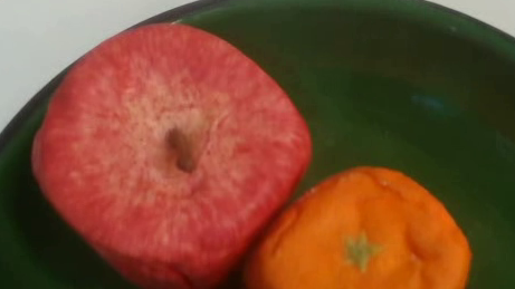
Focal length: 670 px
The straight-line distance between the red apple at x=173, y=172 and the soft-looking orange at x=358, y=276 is 53 millimeters.
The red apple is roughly 65 millimeters across.
